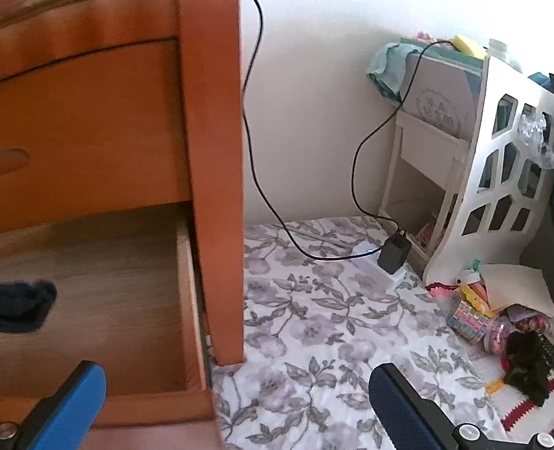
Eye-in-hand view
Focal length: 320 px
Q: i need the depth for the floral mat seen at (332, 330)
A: 49.4 cm.
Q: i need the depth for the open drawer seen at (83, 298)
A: 30.0 cm.
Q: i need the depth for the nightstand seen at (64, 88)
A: 19.3 cm.
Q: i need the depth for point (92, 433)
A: 11.7 cm.
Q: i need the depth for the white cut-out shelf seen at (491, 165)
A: 49.9 cm.
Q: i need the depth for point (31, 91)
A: 18.2 cm.
